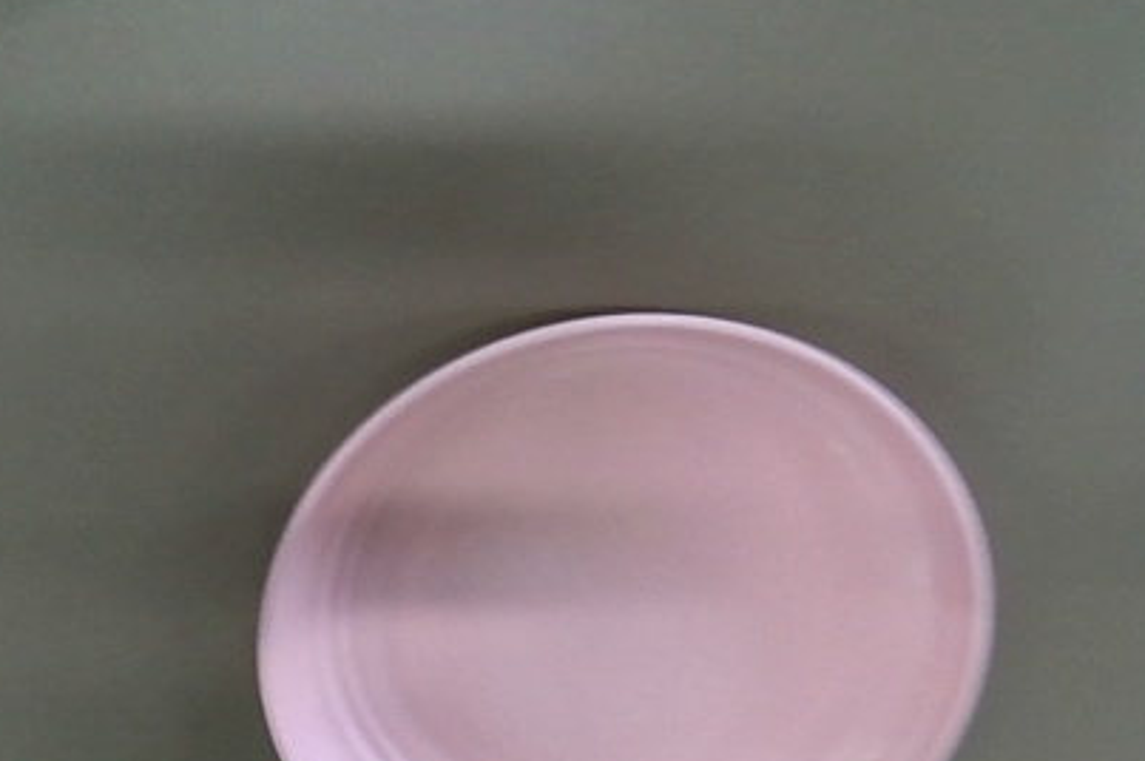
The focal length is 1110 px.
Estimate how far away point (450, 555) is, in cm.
31.1
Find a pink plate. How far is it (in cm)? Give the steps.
Pixel: (623, 628)
Edge pixels: (259, 628), (992, 628)
Size in the image = 992 - 259 = 733 px
Real size: about 19.8 cm
Depth = focal length * real size / size in the image = 1110 * 19.8 / 733 = 30.0 cm
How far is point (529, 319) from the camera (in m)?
0.288
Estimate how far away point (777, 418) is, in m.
0.293
